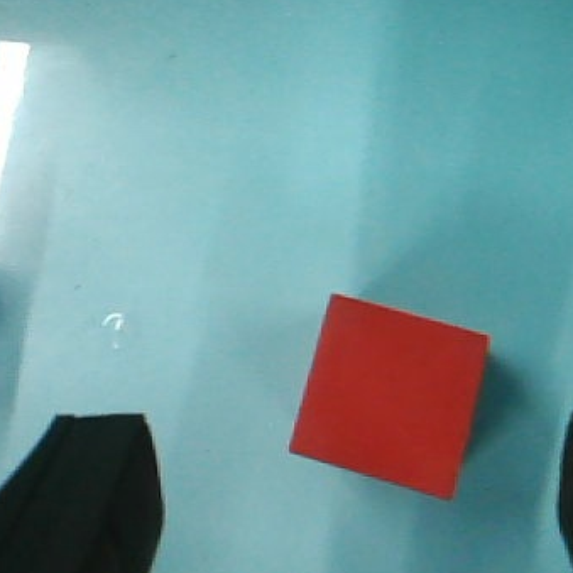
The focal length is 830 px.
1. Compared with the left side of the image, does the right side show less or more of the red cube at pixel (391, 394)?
more
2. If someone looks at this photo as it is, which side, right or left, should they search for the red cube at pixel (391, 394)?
right
